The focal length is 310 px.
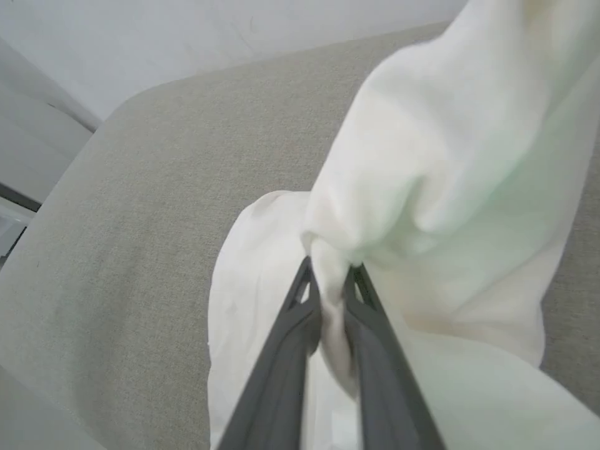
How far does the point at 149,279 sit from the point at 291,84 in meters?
0.25

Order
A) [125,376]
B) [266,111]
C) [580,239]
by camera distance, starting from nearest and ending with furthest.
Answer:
1. [580,239]
2. [125,376]
3. [266,111]

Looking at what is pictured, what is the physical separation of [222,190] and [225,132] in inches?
3.55

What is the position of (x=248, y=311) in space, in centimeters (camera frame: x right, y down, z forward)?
(-3.3, 5.6, 20.2)

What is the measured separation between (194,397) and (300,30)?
0.58m

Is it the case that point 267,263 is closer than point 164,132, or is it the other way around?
point 267,263

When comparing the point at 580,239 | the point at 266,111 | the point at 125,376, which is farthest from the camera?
the point at 266,111

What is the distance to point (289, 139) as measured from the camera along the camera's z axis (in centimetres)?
29.9

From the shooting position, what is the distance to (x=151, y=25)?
645 mm

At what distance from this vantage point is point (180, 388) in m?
0.23

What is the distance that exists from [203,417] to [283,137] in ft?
0.78

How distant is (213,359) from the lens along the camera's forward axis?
8.30 inches

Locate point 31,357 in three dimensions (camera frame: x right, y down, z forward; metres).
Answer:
(-0.278, 0.137, 0.335)

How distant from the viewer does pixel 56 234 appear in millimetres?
415

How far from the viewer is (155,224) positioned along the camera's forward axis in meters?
0.32

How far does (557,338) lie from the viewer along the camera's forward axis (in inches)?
5.28

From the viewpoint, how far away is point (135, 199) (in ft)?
1.19

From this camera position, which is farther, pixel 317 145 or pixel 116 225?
pixel 116 225

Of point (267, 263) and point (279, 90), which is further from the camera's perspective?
point (279, 90)

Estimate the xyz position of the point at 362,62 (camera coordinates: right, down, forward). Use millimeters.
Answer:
(65, -169, 313)

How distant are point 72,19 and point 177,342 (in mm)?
809

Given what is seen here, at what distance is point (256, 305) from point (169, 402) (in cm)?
10.4

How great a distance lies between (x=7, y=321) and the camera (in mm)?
387
